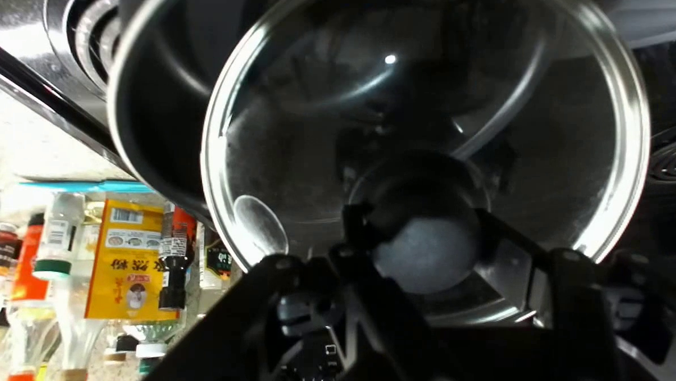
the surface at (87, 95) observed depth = 323 millimetres
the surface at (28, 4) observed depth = 246 millimetres
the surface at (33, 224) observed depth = 649 millimetres
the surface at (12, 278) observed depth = 678 millimetres
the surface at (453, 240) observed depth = 142 millimetres
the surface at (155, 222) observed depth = 637 millimetres
